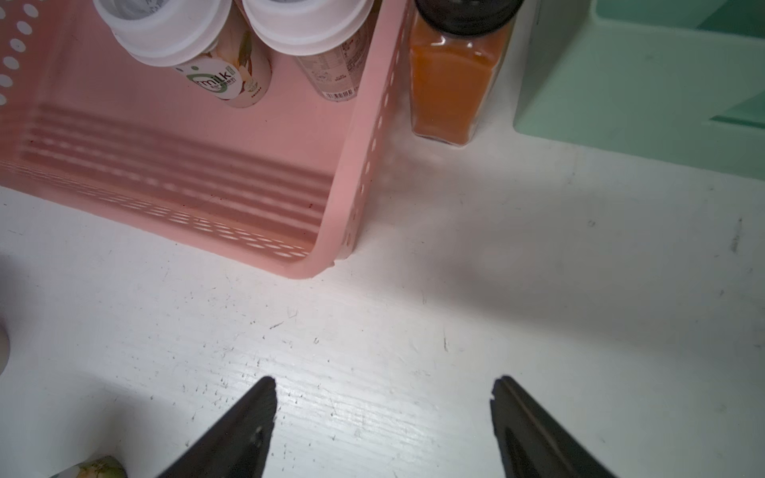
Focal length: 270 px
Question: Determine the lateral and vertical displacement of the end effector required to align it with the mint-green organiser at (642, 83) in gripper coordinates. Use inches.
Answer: right: 5 / up: 4

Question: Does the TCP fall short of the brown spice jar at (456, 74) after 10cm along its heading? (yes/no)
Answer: no

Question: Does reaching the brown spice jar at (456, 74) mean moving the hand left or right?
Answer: right

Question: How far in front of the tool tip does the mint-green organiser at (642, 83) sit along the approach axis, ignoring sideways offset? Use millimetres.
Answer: 80

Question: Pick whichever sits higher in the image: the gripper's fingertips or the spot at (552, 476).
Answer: the gripper's fingertips

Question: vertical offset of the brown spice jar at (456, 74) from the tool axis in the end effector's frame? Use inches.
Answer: up: 4

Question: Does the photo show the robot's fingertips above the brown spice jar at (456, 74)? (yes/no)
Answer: no

